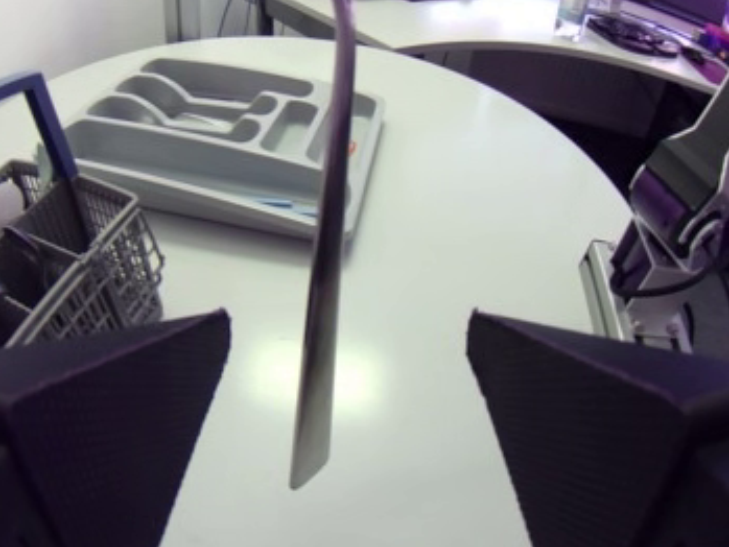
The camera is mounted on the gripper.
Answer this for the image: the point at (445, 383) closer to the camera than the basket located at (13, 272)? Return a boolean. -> false
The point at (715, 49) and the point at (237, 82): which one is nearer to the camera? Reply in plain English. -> The point at (237, 82) is nearer the lens.
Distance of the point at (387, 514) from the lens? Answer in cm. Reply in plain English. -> It's about 28.3 cm away.
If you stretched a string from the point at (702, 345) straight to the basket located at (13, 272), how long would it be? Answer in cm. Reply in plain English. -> About 182.8 cm, straight-line.
